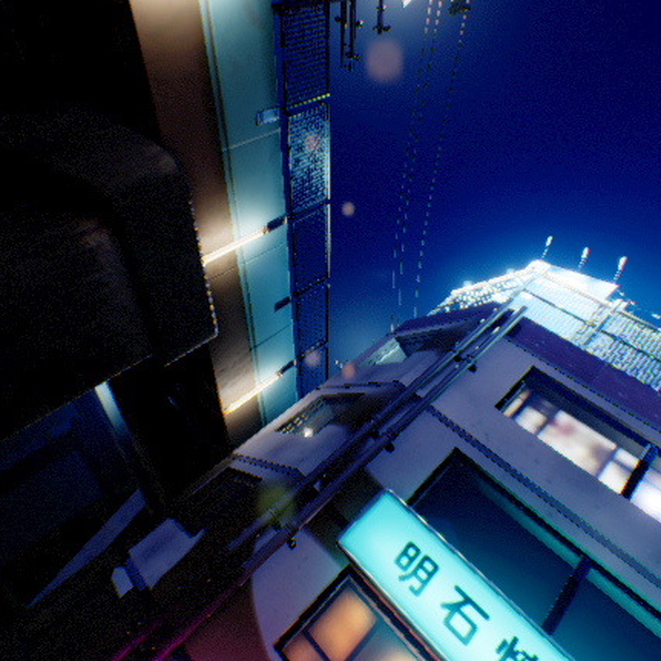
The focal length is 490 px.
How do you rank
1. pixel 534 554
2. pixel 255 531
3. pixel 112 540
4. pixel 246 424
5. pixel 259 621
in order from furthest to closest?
pixel 112 540 → pixel 246 424 → pixel 534 554 → pixel 255 531 → pixel 259 621

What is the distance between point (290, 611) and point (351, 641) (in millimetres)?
1168

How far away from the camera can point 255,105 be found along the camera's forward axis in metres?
8.95

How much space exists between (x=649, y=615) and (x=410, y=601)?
12.9ft

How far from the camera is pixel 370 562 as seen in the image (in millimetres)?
8518

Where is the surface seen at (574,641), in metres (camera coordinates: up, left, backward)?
(-4.88, -3.88, -8.45)

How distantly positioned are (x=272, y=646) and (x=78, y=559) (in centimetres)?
3400

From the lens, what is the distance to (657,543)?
347 inches

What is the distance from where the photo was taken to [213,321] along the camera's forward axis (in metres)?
10.3

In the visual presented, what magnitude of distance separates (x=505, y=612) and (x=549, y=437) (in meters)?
4.06

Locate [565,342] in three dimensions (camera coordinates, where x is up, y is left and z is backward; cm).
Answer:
(-24, -570, -1202)

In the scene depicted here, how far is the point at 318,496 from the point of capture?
8.97 metres

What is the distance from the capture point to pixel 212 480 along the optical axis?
11863 millimetres

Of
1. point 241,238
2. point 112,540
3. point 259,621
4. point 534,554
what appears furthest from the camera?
point 112,540

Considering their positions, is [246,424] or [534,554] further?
[246,424]

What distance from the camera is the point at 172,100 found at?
7.83 meters

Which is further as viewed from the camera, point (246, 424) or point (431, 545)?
point (246, 424)

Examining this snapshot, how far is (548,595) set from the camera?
889 cm

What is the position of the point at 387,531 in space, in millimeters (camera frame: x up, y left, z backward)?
(-3361, -966, -8844)

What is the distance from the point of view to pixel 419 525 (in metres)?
8.92

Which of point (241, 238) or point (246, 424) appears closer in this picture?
point (241, 238)

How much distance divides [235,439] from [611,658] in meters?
9.99

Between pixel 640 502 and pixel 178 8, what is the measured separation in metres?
12.1
